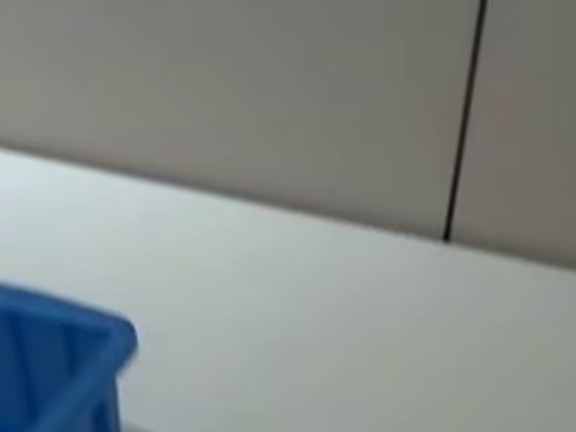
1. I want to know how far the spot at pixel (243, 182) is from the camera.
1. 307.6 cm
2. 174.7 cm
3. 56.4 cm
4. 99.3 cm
3.
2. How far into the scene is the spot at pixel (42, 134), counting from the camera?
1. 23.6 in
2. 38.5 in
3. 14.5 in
1.
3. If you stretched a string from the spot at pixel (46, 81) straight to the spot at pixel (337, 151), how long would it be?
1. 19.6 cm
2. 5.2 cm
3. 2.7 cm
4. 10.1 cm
1.
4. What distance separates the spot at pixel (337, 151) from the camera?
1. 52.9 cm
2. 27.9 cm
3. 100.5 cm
1.
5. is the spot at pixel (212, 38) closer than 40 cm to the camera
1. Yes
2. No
2.
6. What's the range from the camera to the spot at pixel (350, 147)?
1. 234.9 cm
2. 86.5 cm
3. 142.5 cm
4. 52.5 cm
4.
